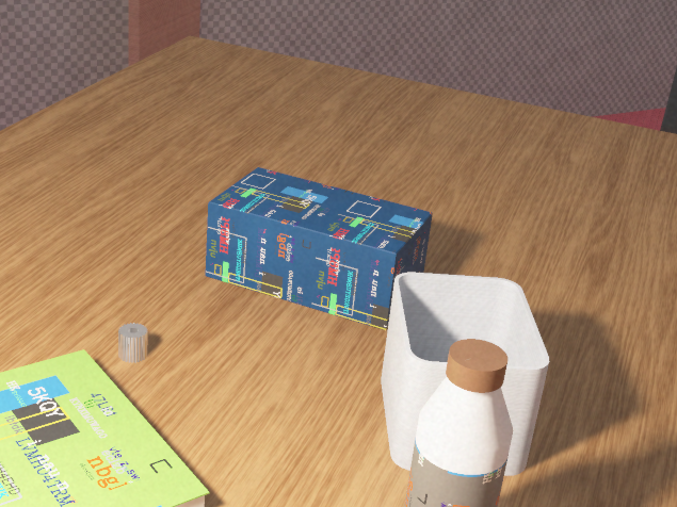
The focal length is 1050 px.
If you measured from the camera, would the surface at [344, 347] or the bottle seen at [463, 434] be closer? -> the bottle seen at [463, 434]
What's the camera depth reading for the gear seen at [132, 342]? No need to be exact. -> approx. 74 centimetres
What's the z-distance of the surface at [517, 404] from the camera? No need to be exact. -> approx. 65 centimetres
Depth estimate for the box seen at [315, 244], please. No need to be exact. -> approx. 81 centimetres
What's the camera depth reading for the surface at [384, 244]? No need to be exact. -> approx. 80 centimetres
